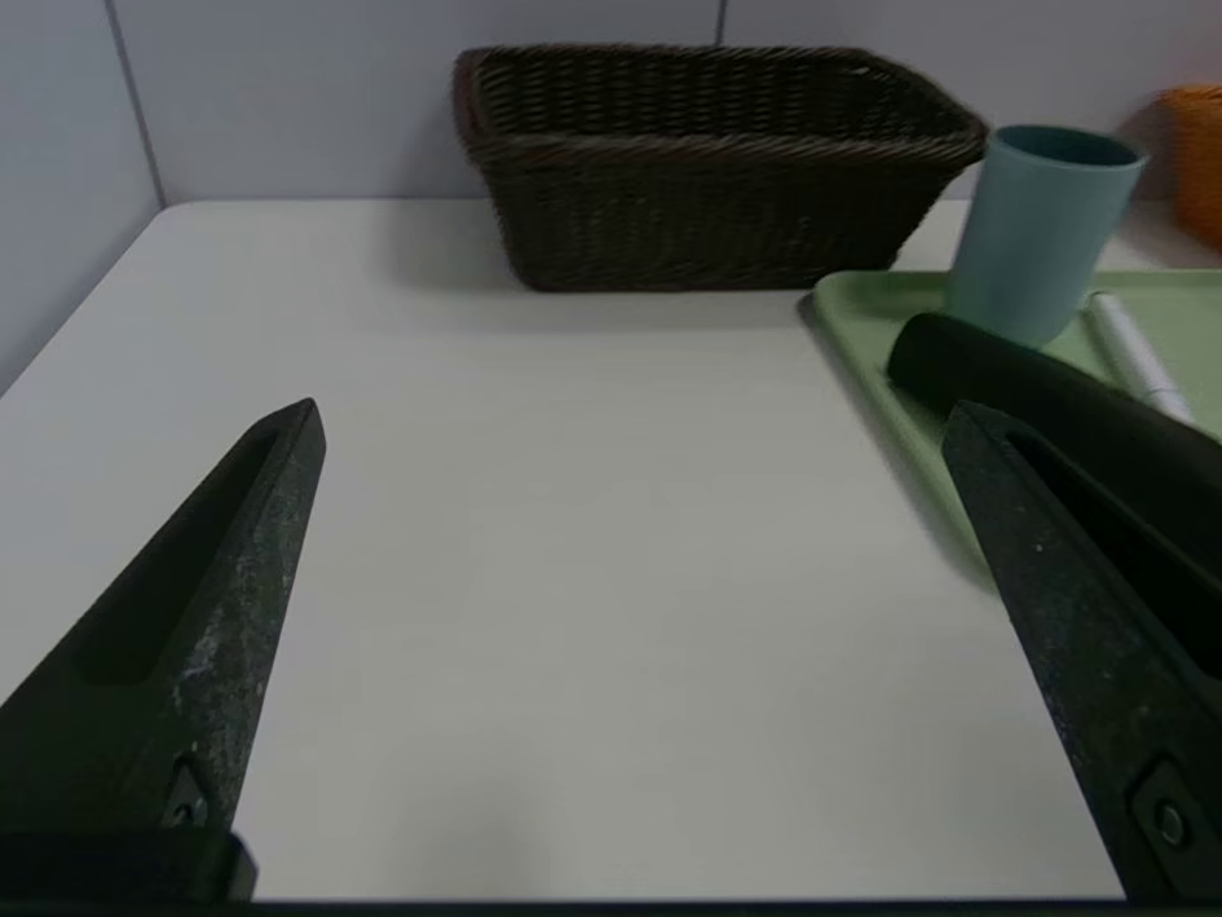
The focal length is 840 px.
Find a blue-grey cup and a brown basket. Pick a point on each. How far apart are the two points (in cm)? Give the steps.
Blue-grey cup: pixel (1058, 171), depth ~ 38.4 cm
Brown basket: pixel (701, 168), depth ~ 42.5 cm
Offset across the image ~ 16.0 cm
Depth offset = 42.5 - 38.4 = 4.1 cm
Distance = sqrt(offset across the image**2 + depth offset**2) = sqrt(16.0**2 + 4.1**2) = 16.5 cm
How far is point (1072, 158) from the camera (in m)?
0.434
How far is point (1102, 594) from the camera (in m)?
0.084
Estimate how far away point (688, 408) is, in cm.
40.9
